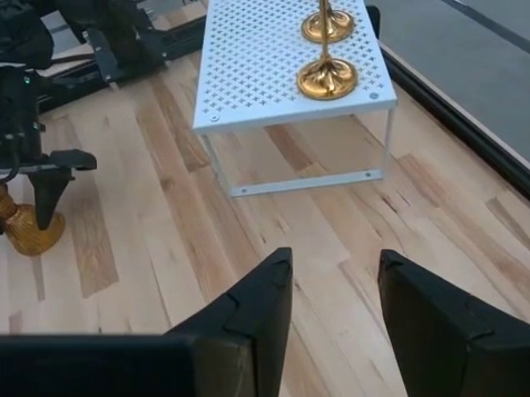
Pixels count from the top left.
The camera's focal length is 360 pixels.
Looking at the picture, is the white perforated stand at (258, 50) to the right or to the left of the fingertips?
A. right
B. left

B

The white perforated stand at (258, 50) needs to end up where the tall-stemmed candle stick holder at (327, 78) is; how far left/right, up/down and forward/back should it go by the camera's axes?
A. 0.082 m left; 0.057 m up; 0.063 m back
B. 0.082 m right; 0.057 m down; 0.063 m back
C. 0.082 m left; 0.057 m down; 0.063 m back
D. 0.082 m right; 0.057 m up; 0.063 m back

B

